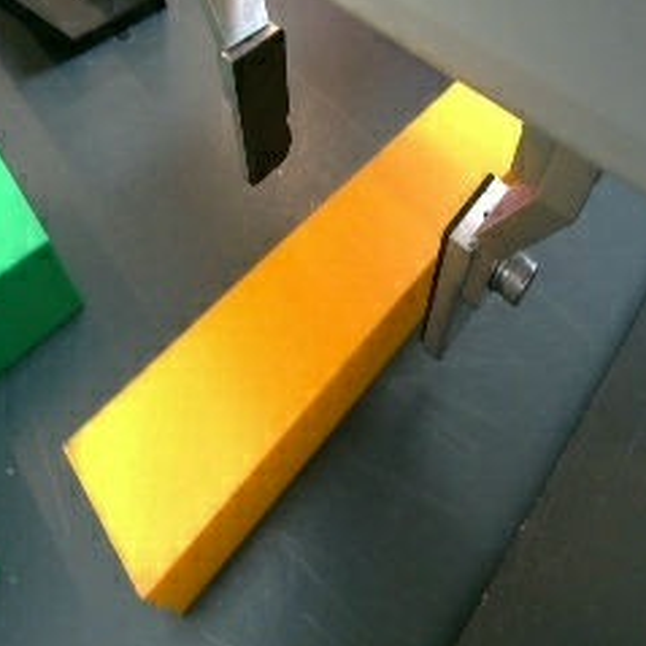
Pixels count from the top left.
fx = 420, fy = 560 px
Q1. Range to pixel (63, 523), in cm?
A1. Maybe 13.3cm.

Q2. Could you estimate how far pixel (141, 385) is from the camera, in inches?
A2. Its depth is about 4.5in.

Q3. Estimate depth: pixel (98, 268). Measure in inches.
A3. 6.8in, roughly.

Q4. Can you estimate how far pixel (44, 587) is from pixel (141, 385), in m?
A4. That's roughly 0.060m.

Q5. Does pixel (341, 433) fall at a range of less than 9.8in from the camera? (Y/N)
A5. Y.

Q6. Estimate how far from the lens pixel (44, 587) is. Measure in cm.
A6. Around 12.5cm.

